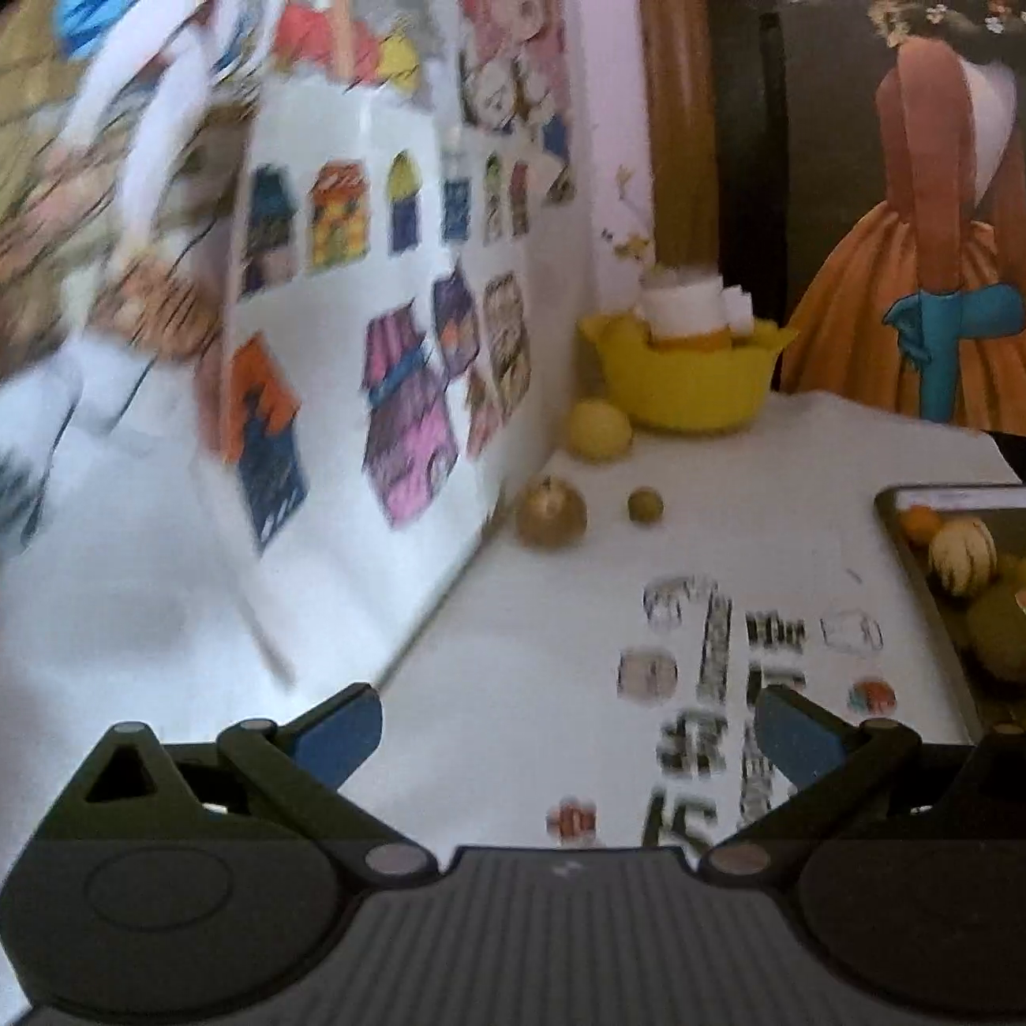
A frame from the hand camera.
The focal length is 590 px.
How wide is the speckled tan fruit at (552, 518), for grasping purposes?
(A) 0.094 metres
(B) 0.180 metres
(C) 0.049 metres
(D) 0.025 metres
C
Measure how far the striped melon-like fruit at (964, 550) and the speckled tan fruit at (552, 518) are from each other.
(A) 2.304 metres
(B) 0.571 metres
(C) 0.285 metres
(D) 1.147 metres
C
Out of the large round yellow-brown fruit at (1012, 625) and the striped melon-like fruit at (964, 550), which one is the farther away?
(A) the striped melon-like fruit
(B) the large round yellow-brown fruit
A
